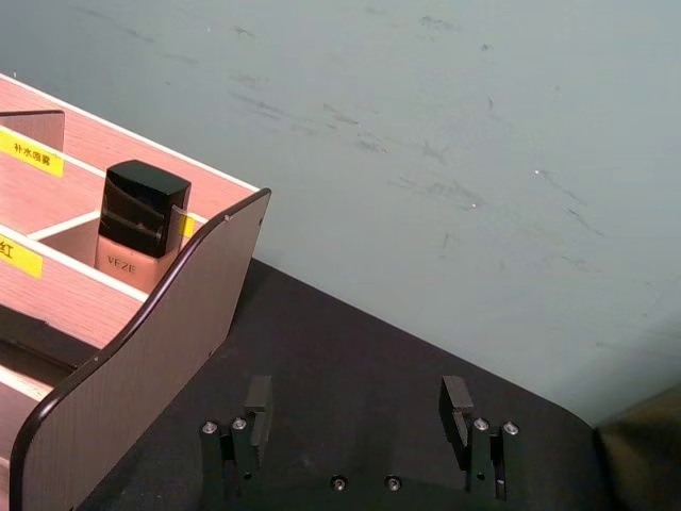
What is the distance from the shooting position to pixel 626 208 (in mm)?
382

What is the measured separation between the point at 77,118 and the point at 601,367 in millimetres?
538

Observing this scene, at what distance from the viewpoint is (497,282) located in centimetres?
43.8

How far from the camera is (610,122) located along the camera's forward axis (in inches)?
14.22

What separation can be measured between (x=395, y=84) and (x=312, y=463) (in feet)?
1.086

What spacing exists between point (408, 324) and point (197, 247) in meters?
0.320

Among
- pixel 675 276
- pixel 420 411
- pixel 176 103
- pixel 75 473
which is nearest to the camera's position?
pixel 75 473

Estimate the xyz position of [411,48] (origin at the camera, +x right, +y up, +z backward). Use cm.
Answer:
(6.7, 19.0, -38.1)

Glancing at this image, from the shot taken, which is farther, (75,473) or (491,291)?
(491,291)

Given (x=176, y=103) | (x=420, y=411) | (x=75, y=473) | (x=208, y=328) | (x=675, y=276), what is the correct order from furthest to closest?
1. (x=176, y=103)
2. (x=675, y=276)
3. (x=420, y=411)
4. (x=208, y=328)
5. (x=75, y=473)

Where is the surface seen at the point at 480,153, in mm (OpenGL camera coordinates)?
(136, 97, -398)

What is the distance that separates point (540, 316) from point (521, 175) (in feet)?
0.499

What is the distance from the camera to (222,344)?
0.346m

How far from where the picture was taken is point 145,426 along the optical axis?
25.4cm

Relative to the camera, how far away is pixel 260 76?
42.6 cm

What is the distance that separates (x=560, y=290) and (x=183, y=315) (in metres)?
0.365

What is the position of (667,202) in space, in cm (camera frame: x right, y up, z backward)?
(29.5, 4.7, -37.1)

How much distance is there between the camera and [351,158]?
0.431 meters

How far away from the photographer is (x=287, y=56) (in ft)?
1.354

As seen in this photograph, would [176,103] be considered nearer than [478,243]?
No

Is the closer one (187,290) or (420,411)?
(187,290)

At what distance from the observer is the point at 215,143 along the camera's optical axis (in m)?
0.466

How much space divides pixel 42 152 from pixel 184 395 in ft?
0.596
